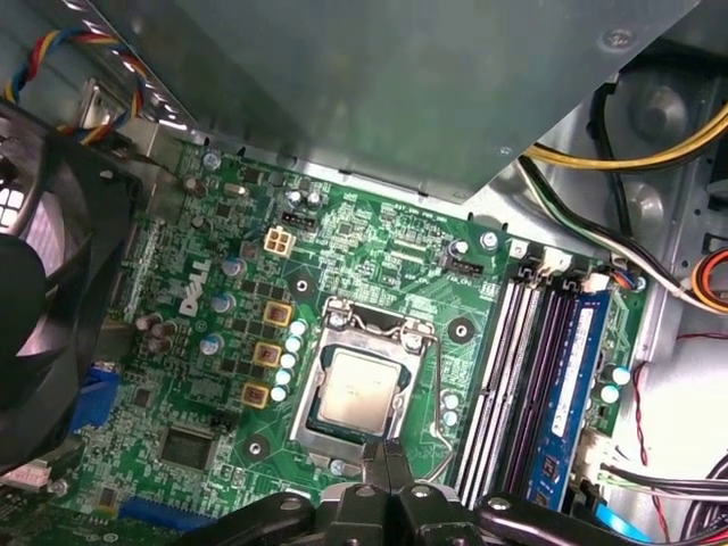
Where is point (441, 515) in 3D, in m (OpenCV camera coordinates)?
(0.016, 0.050, 0.094)

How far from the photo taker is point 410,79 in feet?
0.381

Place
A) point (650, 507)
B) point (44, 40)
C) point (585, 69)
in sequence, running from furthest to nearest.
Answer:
point (650, 507)
point (44, 40)
point (585, 69)

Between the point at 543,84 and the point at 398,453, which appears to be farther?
the point at 398,453

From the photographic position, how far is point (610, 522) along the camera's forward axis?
176 mm

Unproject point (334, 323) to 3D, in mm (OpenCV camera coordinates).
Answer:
(-13, 20, 202)

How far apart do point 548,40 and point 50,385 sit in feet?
0.544

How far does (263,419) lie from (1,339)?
11.2 cm

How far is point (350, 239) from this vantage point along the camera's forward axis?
0.680 feet

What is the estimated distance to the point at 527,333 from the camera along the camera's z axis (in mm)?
203

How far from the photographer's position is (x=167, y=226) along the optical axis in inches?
8.08

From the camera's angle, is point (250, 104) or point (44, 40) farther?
point (250, 104)

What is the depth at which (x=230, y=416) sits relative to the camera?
20.0 cm

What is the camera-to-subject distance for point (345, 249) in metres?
0.207

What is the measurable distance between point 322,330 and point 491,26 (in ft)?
0.465

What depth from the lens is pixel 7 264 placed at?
107 millimetres

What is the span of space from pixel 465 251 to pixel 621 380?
0.090 m
